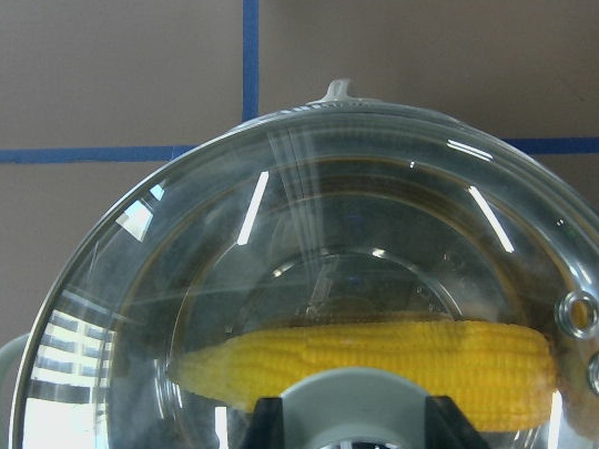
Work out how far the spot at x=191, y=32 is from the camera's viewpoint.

33.6 cm

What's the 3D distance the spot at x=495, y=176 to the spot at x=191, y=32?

22.7 cm

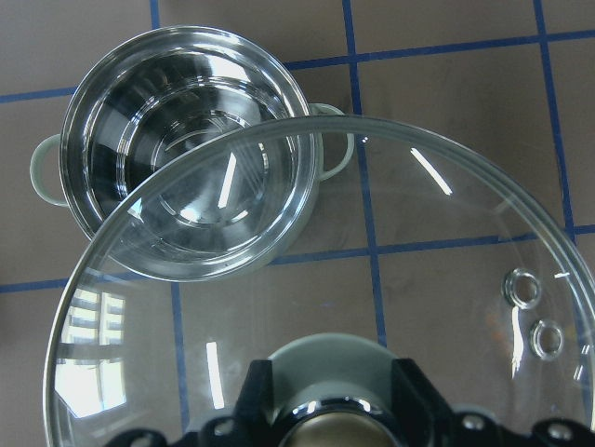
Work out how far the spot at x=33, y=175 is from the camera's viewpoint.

40.8 cm

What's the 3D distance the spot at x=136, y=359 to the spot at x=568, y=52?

58.1 cm

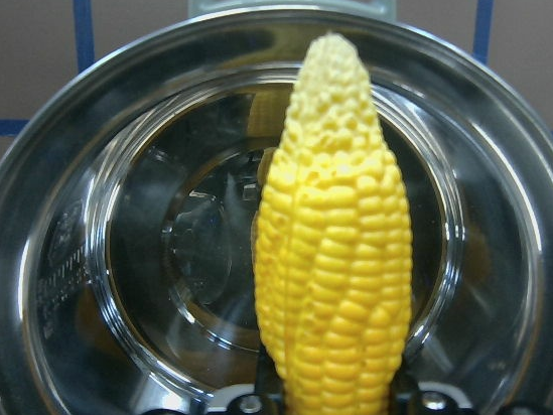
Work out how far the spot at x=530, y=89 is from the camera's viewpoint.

29.2 cm

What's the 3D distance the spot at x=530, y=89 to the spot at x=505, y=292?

15.1 cm

